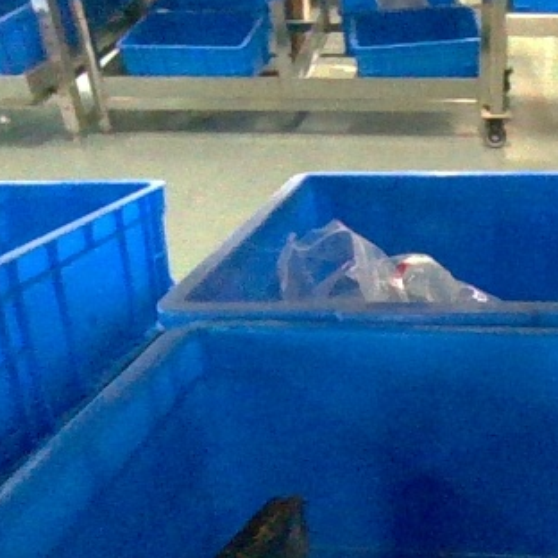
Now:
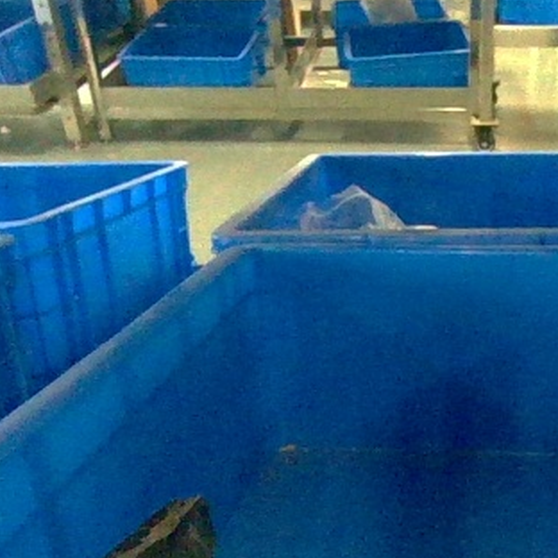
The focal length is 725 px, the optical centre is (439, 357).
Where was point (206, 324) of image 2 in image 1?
[130, 440]
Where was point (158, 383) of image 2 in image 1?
[53, 541]
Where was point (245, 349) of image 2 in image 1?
[191, 446]
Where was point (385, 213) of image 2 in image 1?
[369, 251]
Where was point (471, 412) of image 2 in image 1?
[453, 509]
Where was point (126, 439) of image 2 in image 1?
out of view
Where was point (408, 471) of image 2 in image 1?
out of view
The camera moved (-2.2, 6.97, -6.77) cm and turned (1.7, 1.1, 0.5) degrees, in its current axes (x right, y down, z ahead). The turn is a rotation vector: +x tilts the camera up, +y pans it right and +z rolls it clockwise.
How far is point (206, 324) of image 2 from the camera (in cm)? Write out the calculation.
Match in image 1: (130, 440)
Lens distortion: small
Corrected for the turn = (130, 440) rotated by (-1.7, -1.1, -0.5) degrees = (113, 465)
Shift in y = 465 - 324 = 141 px
Pixels from centre = 465 - 357 = 108 px
Depth = (focal length * move down - pixels from centre * move ahead) / shift = (725 * 6.97 - 108 * (-6.77)) / 141 = (5053.25 - (-731.16)) / 141 = 5784.41 / 141 = 41.0 cm
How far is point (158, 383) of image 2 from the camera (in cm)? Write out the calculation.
Match in image 1: (53, 541)
Lens distortion: small
Corrected for the turn = (53, 541) rotated by (-1.7, -1.1, -0.5) degrees = (33, 570)
Shift in y = 570 - 383 = 187 px
Pixels from centre = 570 - 357 = 213 px
Depth = (focal length * move down - pixels from centre * move ahead) / shift = (725 * 6.97 - 213 * (-6.77)) / 187 = (5053.25 - (-1442.01)) / 187 = 6495.26 / 187 = 34.7 cm
